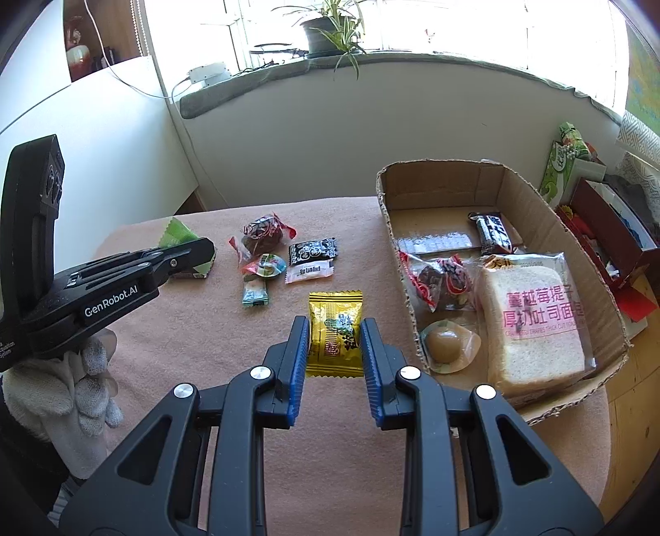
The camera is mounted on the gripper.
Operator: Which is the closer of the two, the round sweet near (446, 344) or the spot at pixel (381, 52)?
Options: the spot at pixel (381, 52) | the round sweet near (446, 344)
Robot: the round sweet near (446, 344)
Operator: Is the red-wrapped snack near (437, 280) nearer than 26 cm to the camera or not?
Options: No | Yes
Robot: Yes
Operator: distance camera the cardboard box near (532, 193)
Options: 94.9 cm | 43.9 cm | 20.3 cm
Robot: 20.3 cm
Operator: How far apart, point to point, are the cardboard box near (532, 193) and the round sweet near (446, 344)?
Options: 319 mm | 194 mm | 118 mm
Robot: 194 mm
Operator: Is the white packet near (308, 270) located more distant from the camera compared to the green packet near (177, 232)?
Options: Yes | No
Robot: Yes
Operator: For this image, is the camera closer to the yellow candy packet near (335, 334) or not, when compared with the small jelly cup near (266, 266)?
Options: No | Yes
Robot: Yes
